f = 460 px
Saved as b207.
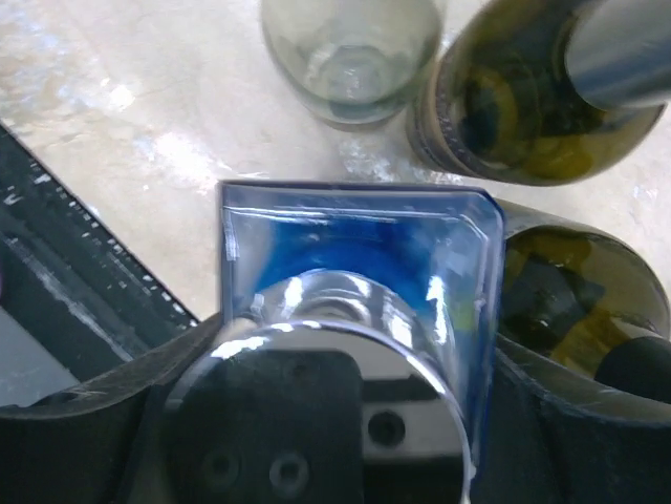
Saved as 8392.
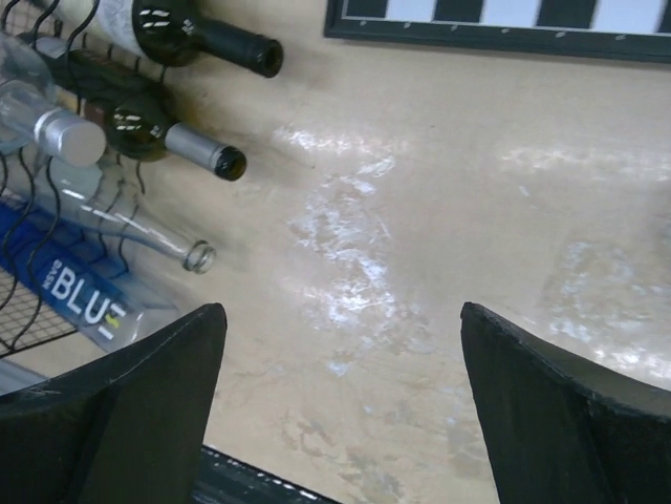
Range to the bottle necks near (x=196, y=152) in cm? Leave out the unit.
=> 38
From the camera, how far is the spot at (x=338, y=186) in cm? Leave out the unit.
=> 40
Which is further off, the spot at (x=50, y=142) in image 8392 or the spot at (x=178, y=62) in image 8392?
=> spot at (x=178, y=62) in image 8392
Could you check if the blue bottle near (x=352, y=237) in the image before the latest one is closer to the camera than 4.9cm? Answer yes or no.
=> No
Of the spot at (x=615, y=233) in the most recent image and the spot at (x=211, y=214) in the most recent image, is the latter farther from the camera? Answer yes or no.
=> Yes
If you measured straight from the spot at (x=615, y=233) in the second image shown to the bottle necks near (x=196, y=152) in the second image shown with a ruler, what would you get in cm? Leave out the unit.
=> 33
